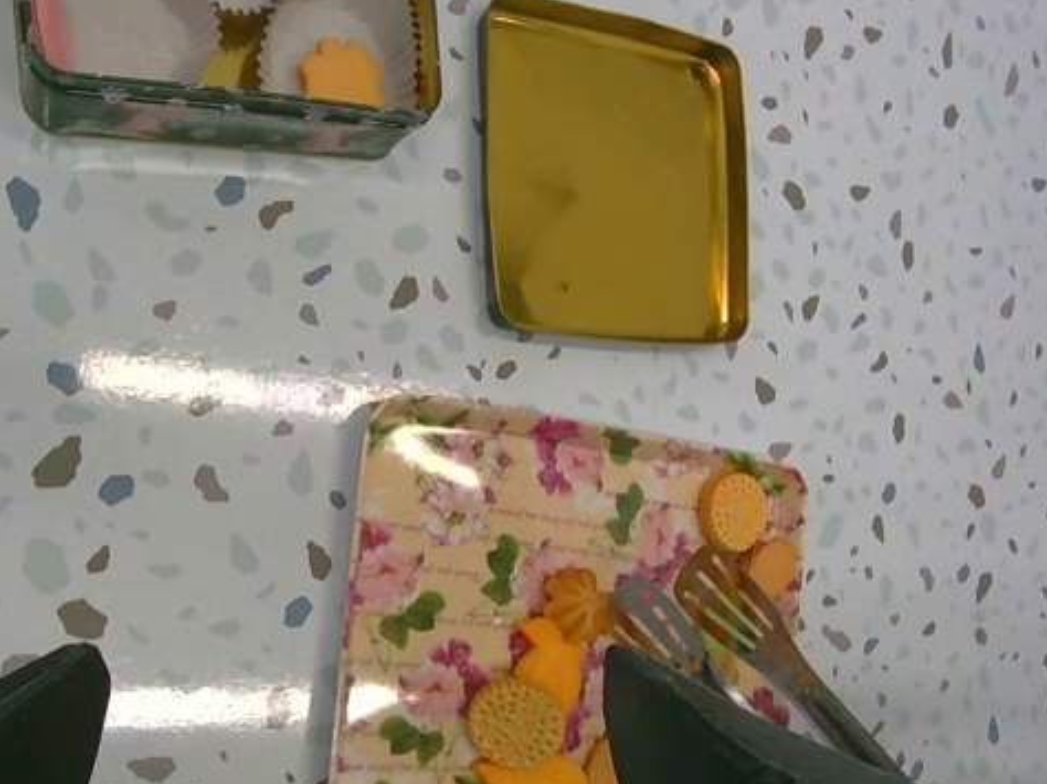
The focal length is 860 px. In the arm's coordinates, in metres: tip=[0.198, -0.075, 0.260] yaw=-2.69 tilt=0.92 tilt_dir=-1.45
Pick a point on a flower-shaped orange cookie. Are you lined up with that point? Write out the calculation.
Flower-shaped orange cookie: pixel (343, 73)
Where the gripper would land if lowered straight down: (144, 574)
Offset right in the picture ≈ 0.082 m
Offset up in the picture ≈ 0.229 m
Picture right, in the arm's axes = (cos(yaw), sin(yaw)) = (cos(-2.69), sin(-2.69)) = (-0.900, -0.436)
Picture up, in the arm's axes = (-sin(yaw), cos(yaw)) = (0.436, -0.900)
Move = offset right × picture right + offset up × picture up = 0.082 × (-0.900, -0.436) + 0.229 × (0.436, -0.900) = (0.026, -0.242) m
Target = tip + move = (0.198, -0.075) + (0.026, -0.242) = (0.224, -0.317) m
Distance to move = √(0.026² + (-0.242)²) = 0.243 m
Lined up (within 0.02 m)? 0.243 ≥ 0.02, so no
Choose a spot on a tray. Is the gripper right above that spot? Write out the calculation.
Tray: pixel (617, 135)
Where the gripper would land if lowered straight down: (144, 574)
Offset right in the picture ≈ 0.254 m
Offset up in the picture ≈ 0.242 m
Picture right, in the arm's axes = (cos(yaw), sin(yaw)) = (cos(-2.69), sin(-2.69)) = (-0.900, -0.436)
Picture up, in the arm's axes = (-sin(yaw), cos(yaw)) = (0.436, -0.900)
Move = offset right × picture right + offset up × picture up = 0.254 × (-0.900, -0.436) + 0.242 × (0.436, -0.900) = (-0.123, -0.329) m
Target = tip + move = (0.198, -0.075) + (-0.123, -0.329) = (0.075, -0.404) m
Distance to move = √((-0.123)² + (-0.329)²) = 0.351 m
Lined up (within 0.02 m)? 0.351 ≥ 0.02, so no
